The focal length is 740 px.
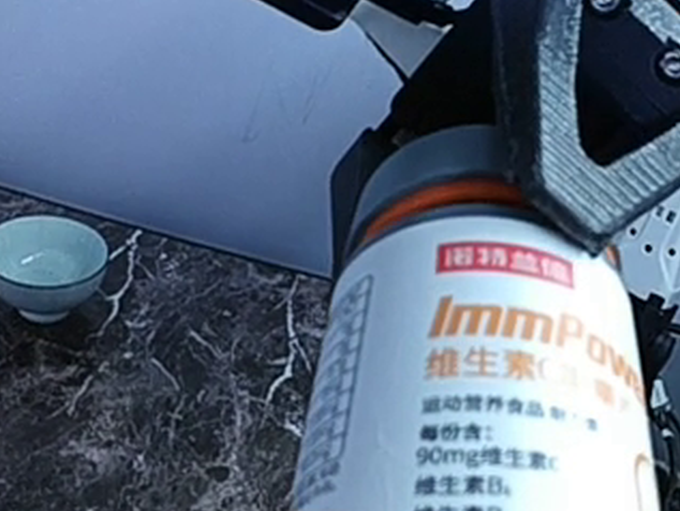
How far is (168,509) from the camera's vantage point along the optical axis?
0.463 m

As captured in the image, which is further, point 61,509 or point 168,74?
point 168,74

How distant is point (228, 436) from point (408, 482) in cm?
47.5

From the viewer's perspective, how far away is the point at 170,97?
771 millimetres

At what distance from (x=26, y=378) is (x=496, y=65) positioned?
501 millimetres

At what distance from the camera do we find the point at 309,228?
81.4 centimetres

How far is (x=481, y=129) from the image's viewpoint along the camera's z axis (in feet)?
0.414

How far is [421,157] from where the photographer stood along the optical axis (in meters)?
0.127

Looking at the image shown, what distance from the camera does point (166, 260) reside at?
0.718m

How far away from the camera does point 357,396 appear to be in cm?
9.4

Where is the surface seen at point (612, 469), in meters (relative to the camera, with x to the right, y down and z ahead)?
(0.032, 0.026, 0.081)

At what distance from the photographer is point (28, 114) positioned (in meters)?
0.807

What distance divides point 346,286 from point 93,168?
0.773 metres

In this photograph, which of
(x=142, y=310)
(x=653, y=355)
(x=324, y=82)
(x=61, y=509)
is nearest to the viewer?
(x=61, y=509)

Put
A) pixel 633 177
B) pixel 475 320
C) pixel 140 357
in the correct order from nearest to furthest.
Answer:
1. pixel 475 320
2. pixel 633 177
3. pixel 140 357

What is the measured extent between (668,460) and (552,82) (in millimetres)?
561

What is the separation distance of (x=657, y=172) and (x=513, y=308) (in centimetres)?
4.7

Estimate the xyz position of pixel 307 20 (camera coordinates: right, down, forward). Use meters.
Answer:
(-0.009, -0.060, 0.185)

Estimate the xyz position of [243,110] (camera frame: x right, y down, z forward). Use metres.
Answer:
(-0.103, -0.151, 0.765)

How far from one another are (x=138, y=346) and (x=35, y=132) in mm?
362

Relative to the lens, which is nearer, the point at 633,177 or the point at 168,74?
the point at 633,177

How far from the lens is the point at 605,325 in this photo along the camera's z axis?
0.326ft
